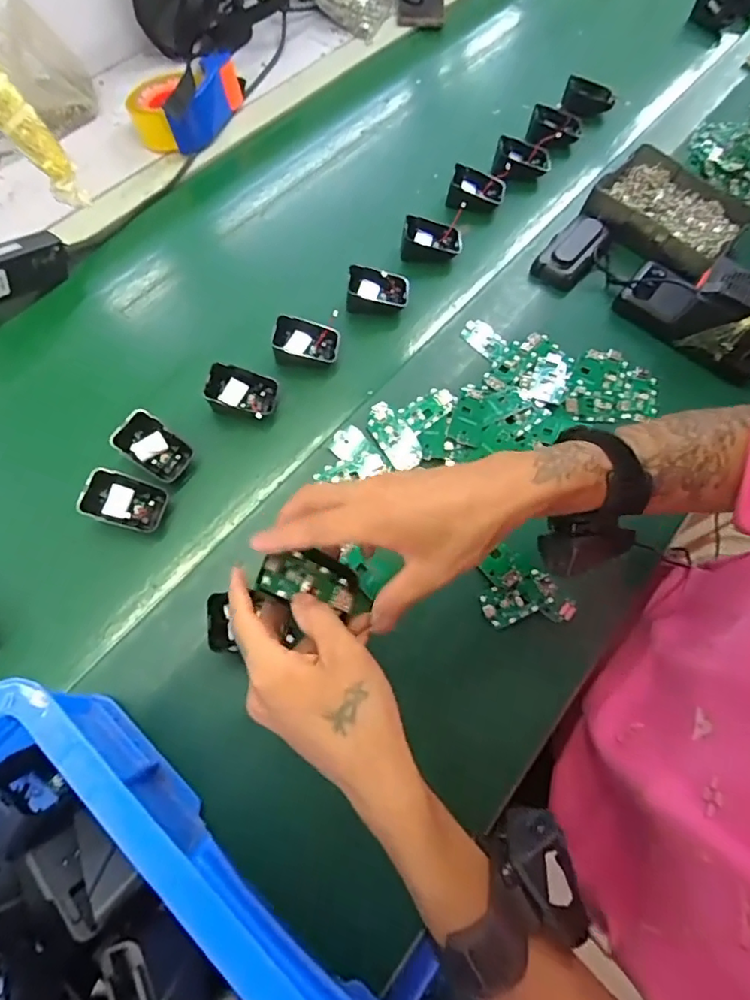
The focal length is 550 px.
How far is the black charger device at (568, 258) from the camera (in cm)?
63.2
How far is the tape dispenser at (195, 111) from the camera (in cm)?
74.7
